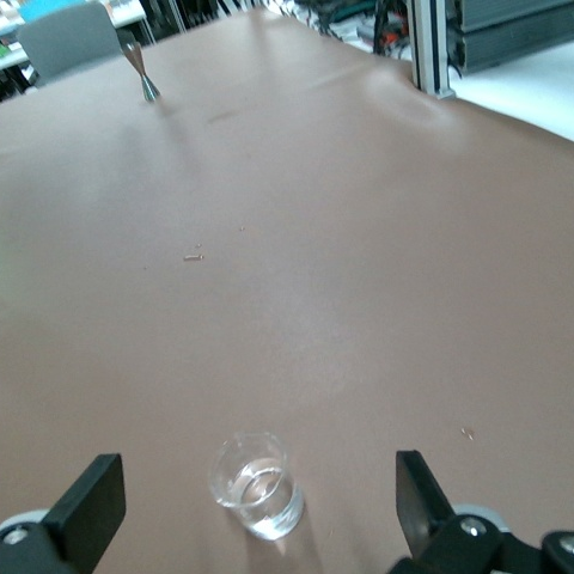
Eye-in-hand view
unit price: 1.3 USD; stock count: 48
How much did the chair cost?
I can't tell the chair's price from a photo.

How far is the cup near <255, 483> from the end effector fingertips (inches)? Reply in plain English.
Something like 7.4 inches.

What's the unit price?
The unit price is 1.3 USD.

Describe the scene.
A wide brown surface fills most of the view, with a small clear glass near the bottom between two black gripper fingers. A shiny metal object, narrow in the middle and flared at both ends, stands near the far left edge, and a few small drops or marks dot the surface. Beyond it are a grey chair, a metal post and some equipment.

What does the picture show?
It shows a small clear glass on a large brown surface, seen from above between two black gripper fingers, with a shiny metal object and a grey chair farther back.

